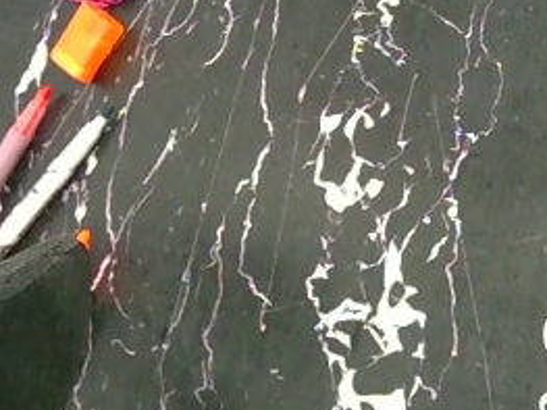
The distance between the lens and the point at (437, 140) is 33cm.
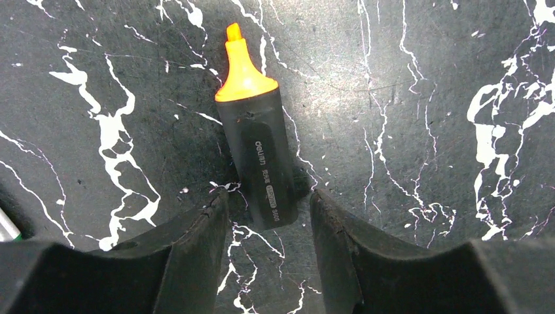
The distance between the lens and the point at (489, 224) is 19cm.
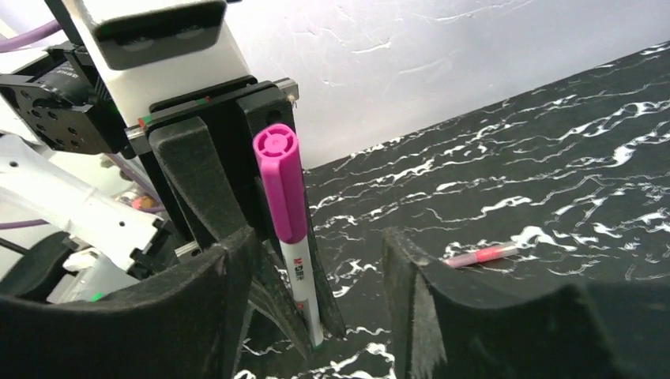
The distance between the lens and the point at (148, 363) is 6cm.
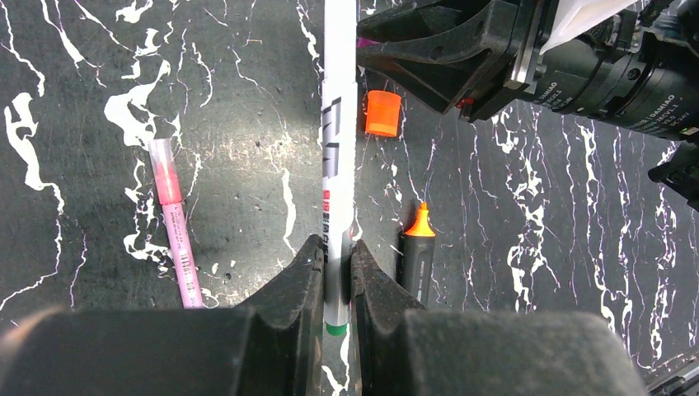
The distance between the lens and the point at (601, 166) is 41cm.
